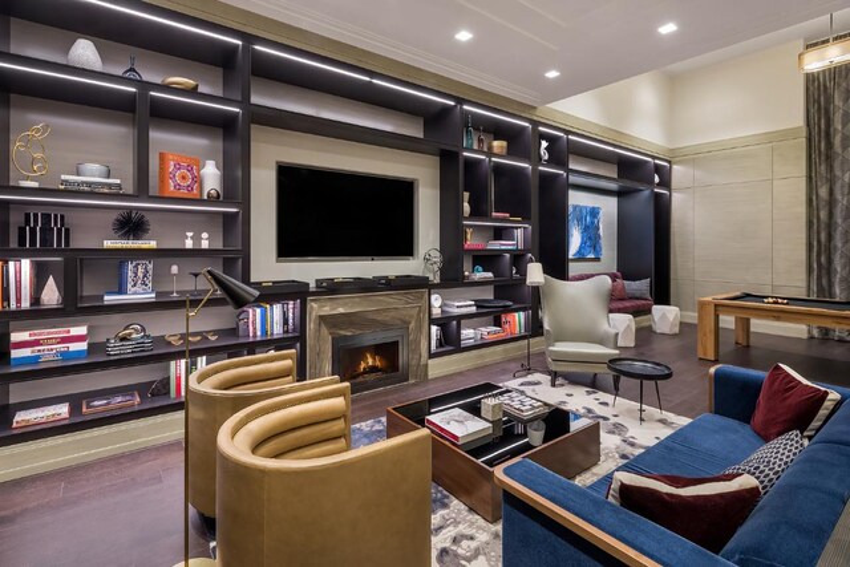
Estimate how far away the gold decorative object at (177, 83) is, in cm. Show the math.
Edge pixels: (162, 80), (198, 87)
Real size ≈ 26.2 cm
Size in pixels = √((198 - 162)² + (87 - 80)²) = 37 px
Focal length ≈ 420 px
Depth = focal length × real size / size in pixels = 420 × 26.2 / 37 = 297.4 cm
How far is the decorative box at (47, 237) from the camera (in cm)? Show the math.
Edge pixels: (17, 236), (70, 237)
Real size ≈ 33.4 cm
Size in pixels = √((70 - 17)² + (237 - 236)²) = 53 px
Depth = focal length × real size / size in pixels = 420 × 33.4 / 53 = 264.7 cm
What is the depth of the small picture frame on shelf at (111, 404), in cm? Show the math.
Edge pixels: (81, 407), (140, 397)
Real size ≈ 40.5 cm
Size in pixels = √((140 - 81)² + (407 - 397)²) = 60 px
Depth = focal length × real size / size in pixels = 420 × 40.5 / 60 = 283.5 cm
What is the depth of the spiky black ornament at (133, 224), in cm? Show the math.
Edge pixels: (111, 224), (150, 224)
Real size ≈ 28.3 cm
Size in pixels = 150 - 111 = 39 px
Depth = focal length × real size / size in pixels = 420 × 28.3 / 39 = 304.8 cm
